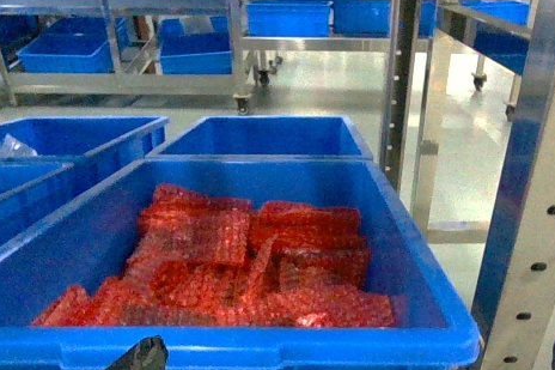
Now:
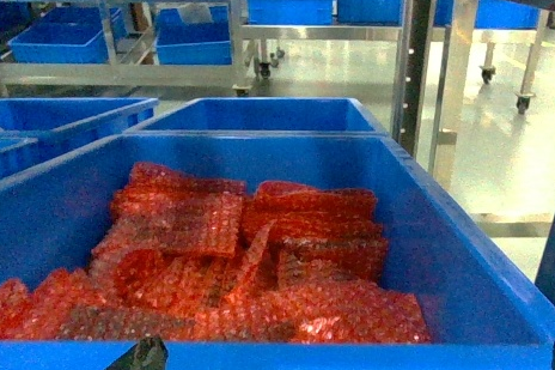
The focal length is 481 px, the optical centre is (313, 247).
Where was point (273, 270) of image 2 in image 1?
[275, 276]
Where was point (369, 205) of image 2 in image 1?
[354, 221]
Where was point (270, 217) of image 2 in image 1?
[273, 231]
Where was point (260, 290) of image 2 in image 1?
[265, 292]
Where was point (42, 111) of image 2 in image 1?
[62, 129]
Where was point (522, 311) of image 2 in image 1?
[441, 307]
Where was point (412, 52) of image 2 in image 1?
[396, 78]
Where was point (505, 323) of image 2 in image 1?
[435, 315]
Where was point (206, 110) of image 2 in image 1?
[213, 130]
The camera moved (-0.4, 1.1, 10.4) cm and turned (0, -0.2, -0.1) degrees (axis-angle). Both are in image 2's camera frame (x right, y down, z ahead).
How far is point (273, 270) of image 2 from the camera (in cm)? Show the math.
Same point in image 1: (275, 276)
Lens distortion: small
Corrected for the turn = (275, 276) rotated by (0, 0.2, 0.1) degrees = (277, 276)
Parallax in y = 276 - 270 = 6 px, too small to triangulate
Depth by eye ≈ 44.5 cm
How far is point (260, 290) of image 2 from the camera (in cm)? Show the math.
Same point in image 1: (265, 292)
Lens distortion: small
Corrected for the turn = (265, 292) rotated by (0, 0.2, 0.1) degrees = (267, 292)
Parallax in x = 267 - 260 = 7 px, too small to triangulate
Depth by eye ≈ 39.1 cm
